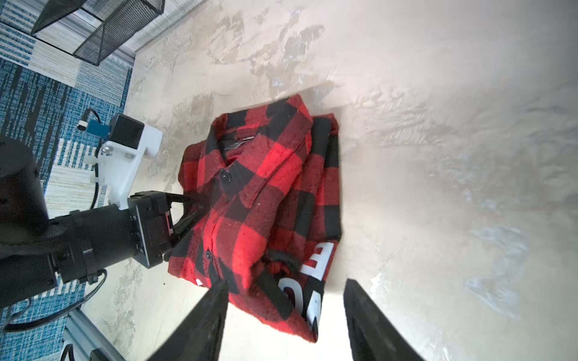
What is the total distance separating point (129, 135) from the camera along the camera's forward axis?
0.208 m

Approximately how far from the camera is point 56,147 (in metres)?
0.548

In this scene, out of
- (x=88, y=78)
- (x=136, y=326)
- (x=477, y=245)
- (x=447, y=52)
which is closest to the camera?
(x=477, y=245)

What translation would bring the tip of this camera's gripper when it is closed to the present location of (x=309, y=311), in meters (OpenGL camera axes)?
(0.021, -0.053, -0.073)

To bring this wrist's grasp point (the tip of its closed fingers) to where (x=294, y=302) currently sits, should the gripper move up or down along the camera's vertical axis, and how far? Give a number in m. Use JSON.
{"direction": "down", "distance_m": 0.047}

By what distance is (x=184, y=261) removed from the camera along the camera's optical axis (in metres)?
0.227

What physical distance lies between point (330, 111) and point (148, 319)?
45.2cm

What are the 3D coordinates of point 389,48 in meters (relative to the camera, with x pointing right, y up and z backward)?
(0.113, 0.131, -0.219)

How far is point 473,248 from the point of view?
15.9 cm

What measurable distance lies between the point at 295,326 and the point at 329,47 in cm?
28.7

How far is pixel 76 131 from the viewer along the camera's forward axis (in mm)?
581

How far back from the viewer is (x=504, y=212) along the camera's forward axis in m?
0.153

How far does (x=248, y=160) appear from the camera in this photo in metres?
0.188

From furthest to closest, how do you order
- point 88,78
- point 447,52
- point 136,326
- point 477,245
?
point 88,78
point 136,326
point 447,52
point 477,245

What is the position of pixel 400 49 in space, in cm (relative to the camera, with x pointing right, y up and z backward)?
(12.0, 12.6, -21.2)

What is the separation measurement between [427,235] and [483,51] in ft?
0.517

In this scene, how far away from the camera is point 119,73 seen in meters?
0.674

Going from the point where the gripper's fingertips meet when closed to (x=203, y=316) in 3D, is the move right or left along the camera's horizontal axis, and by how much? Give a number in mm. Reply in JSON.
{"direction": "left", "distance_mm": 27}

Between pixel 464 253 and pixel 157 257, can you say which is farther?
pixel 157 257

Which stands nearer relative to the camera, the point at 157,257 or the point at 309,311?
the point at 309,311

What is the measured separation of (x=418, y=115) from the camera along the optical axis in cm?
19.4

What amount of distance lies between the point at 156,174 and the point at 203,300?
437 mm

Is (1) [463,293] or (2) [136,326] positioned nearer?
(1) [463,293]

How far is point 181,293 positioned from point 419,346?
12.85 inches

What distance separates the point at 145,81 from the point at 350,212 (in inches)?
25.02

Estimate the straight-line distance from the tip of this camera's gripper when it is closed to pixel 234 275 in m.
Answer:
0.078

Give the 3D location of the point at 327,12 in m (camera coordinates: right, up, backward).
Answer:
(0.056, 0.207, -0.270)
